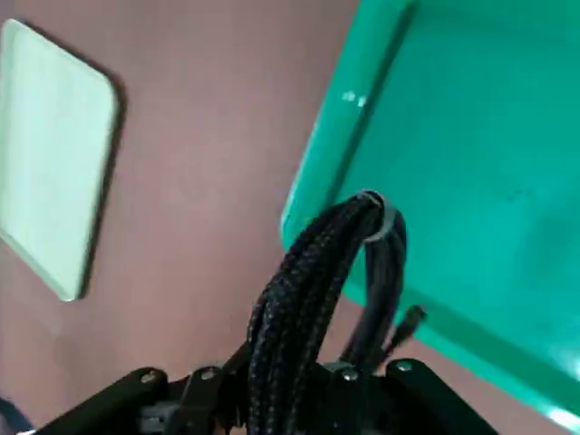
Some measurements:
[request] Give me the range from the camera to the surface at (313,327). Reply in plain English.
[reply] In this image, the depth of the surface at (313,327) is roughly 10.9 cm.
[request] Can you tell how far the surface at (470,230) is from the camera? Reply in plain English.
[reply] The surface at (470,230) lies at roughly 27.5 cm from the camera.
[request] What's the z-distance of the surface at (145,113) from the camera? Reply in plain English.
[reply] From where the picture was taken, the surface at (145,113) is about 42.2 cm away.
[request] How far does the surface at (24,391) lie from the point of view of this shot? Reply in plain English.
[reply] From the look of it, the surface at (24,391) is 72.5 cm from the camera.
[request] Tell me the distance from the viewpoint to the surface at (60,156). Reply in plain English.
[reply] The surface at (60,156) appears at a camera distance of 51.8 cm.
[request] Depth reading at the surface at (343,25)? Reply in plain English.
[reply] From the look of it, the surface at (343,25) is 29.4 cm from the camera.
